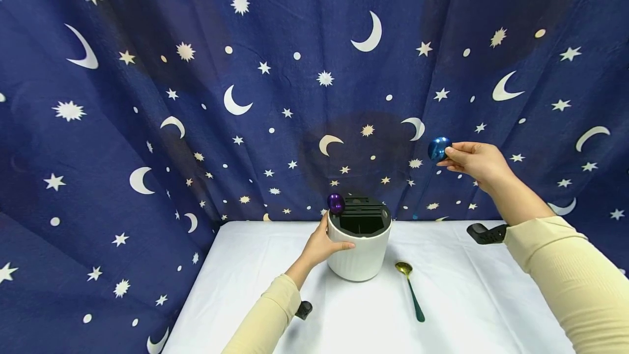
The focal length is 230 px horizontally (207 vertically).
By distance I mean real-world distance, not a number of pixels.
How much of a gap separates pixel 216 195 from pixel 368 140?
0.515 meters

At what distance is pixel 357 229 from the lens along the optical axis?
21.58 inches

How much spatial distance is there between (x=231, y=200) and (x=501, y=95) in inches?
30.65

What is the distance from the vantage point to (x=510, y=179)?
1.085 feet

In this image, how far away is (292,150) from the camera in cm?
61.0

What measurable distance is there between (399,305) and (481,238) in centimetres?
31.4

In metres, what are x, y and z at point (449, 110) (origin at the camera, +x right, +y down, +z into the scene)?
(0.302, -0.153, 0.482)

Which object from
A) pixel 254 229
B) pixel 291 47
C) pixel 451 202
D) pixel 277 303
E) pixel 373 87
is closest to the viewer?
pixel 277 303

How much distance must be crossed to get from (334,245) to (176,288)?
0.423 metres

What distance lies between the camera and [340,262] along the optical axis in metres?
0.576

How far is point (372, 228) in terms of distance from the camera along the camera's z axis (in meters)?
0.560

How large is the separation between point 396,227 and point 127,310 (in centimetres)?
72.5

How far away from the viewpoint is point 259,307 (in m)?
0.374

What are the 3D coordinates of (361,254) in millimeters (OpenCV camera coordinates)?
(127, 195, 520)

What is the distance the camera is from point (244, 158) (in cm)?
60.5

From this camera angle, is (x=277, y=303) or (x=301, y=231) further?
(x=301, y=231)

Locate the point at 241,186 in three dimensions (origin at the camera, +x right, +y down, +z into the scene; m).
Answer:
(-0.198, 0.033, 0.717)

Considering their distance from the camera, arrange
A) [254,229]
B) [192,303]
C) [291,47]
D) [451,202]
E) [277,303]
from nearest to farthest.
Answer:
[277,303] < [291,47] < [192,303] < [451,202] < [254,229]

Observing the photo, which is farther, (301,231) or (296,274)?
(301,231)

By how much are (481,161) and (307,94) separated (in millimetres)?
341

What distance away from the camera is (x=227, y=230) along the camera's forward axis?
79.1cm

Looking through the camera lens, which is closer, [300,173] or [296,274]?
[296,274]

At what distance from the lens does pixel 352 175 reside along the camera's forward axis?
0.635m
